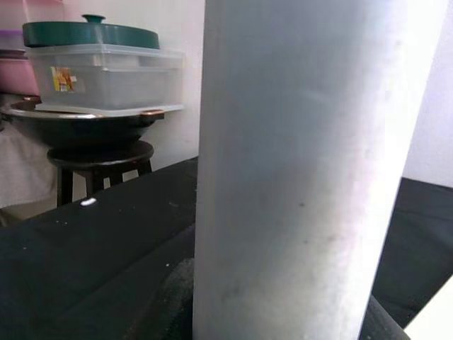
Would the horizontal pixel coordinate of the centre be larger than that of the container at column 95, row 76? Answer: Yes.
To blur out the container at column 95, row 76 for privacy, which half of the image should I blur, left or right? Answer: Left.
